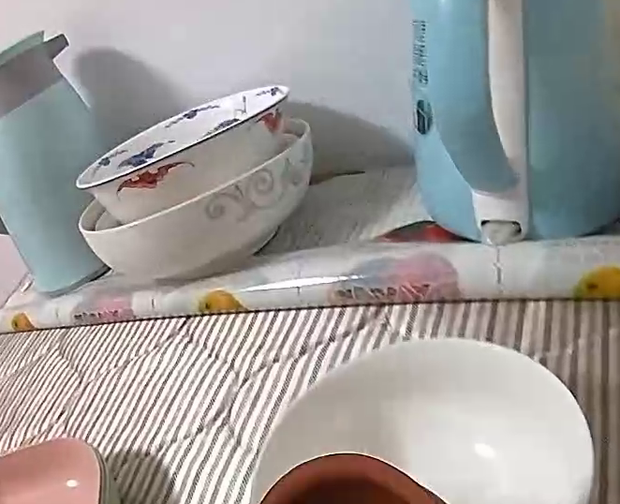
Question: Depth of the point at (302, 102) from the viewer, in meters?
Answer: 0.513 meters

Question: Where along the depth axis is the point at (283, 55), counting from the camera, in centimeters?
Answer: 49.3 centimeters

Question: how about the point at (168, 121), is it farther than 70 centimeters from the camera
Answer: no

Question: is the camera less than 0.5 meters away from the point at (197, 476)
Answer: yes

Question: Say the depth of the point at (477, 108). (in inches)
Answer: 9.8 inches

